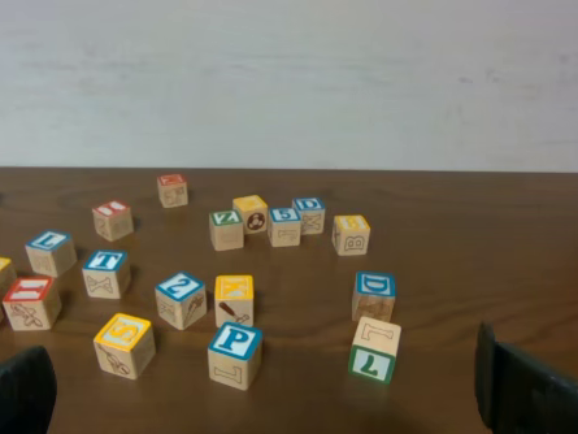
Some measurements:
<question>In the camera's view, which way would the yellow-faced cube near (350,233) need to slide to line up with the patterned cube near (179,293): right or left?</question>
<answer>Left.</answer>
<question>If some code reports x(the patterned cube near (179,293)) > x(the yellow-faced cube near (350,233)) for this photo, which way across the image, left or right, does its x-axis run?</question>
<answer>Left.</answer>
